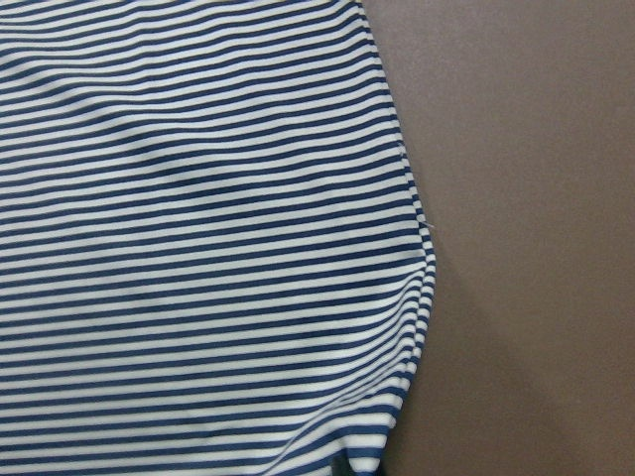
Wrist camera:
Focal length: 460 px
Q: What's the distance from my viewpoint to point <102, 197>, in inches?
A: Roughly 8.8 inches from the viewpoint.
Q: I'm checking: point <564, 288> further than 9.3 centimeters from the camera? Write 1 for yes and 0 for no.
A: 1
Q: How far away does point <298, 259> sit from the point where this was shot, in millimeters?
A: Point <298, 259> sits about 208 millimeters away.
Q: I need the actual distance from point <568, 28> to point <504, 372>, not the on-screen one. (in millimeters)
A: Roughly 158 millimeters.
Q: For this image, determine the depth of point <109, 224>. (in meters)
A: Roughly 0.221 meters.
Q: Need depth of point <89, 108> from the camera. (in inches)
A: About 9.1 inches from the camera.
